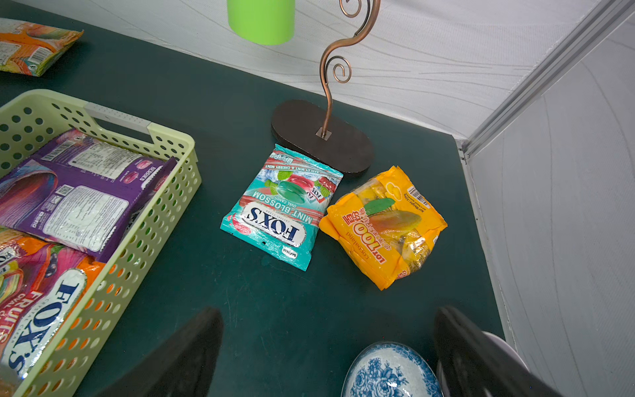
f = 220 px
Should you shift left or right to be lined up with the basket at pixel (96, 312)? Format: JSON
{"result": "left"}
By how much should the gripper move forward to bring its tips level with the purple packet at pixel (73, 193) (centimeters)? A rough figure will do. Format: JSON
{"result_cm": 17}
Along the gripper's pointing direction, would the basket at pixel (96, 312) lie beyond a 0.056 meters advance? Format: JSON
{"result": true}
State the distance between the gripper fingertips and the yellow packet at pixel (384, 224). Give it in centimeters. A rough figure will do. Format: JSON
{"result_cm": 27}
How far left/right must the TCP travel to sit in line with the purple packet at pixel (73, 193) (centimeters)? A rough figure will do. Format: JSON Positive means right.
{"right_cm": -30}
